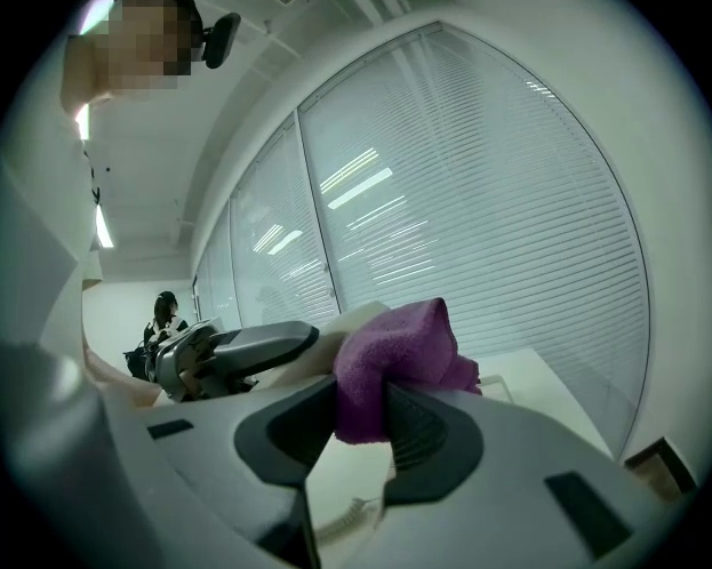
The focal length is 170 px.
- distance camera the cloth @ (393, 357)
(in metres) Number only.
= 0.094
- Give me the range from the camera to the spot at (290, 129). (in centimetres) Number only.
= 90.0
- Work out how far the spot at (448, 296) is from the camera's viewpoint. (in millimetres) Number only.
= 486
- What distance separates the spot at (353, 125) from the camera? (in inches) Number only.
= 24.7
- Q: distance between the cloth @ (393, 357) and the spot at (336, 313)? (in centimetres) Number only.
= 63.1
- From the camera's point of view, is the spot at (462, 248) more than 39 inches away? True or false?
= false
